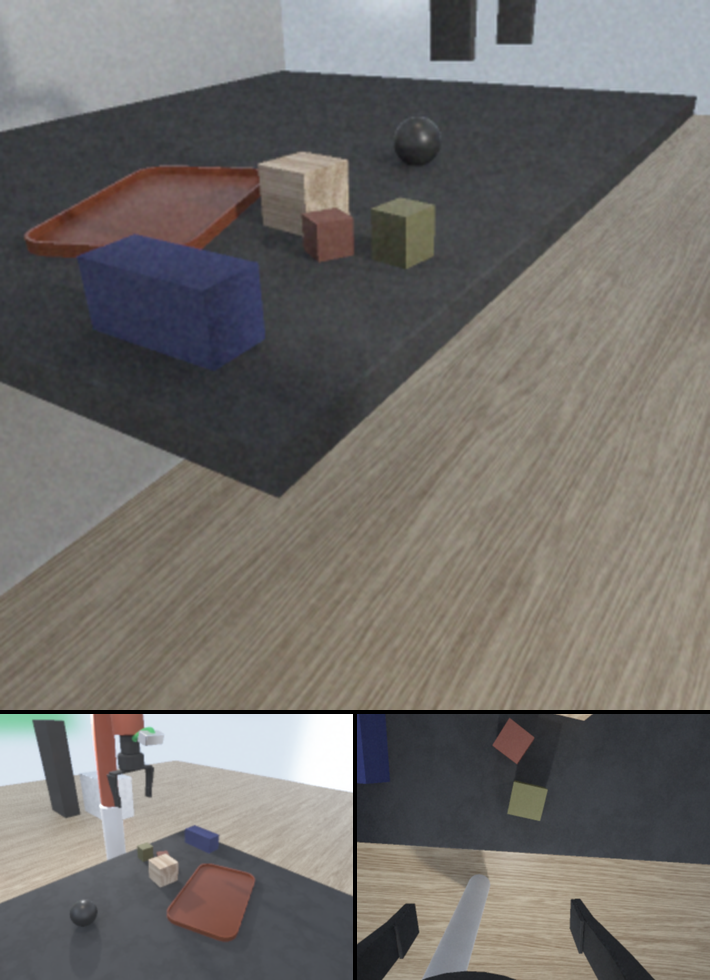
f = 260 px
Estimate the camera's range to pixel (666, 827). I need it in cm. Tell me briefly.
Pixel (666, 827) sits about 31.9 centimeters away.

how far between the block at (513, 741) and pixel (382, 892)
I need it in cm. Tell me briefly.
About 107.1 centimeters, straight-line.

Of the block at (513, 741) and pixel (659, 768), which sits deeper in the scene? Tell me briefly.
Farther: pixel (659, 768)

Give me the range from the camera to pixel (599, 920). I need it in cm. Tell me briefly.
About 115.6 centimeters.

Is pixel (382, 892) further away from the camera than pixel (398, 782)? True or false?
true

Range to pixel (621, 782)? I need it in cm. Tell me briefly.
Around 30.3 centimeters.

